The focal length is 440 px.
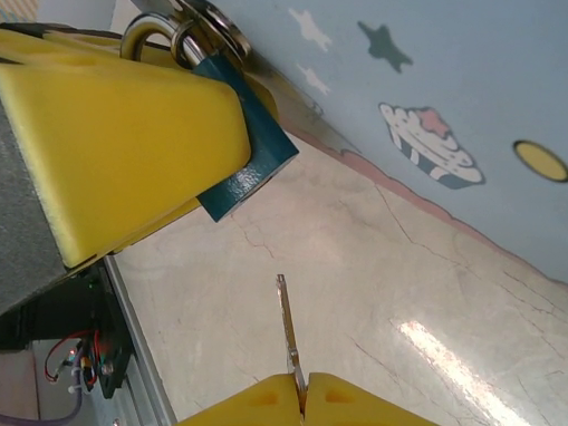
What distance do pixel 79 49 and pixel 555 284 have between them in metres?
0.137

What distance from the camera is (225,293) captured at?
26.6 centimetres

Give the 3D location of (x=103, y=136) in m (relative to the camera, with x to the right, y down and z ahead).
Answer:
(-0.030, -0.013, 0.073)

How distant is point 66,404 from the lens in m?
0.554

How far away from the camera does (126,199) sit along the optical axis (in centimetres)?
7.6

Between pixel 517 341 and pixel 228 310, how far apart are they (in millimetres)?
172

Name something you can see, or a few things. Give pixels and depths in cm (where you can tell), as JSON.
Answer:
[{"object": "key", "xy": [289, 332]}, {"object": "padlock", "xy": [261, 148], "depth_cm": 8.2}]

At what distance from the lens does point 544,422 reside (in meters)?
0.118

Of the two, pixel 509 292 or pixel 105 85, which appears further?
pixel 509 292

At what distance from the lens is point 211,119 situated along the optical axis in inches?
3.03

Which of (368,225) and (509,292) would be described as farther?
(368,225)

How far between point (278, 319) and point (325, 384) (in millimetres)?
140

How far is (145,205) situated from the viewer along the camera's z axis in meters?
0.077

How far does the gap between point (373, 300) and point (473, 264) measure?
0.046 m

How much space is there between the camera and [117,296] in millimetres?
429

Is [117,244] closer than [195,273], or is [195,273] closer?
[117,244]

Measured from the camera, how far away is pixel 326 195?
203 millimetres

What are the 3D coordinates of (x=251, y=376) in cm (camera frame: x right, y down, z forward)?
(-1.8, 8.9, 23.5)
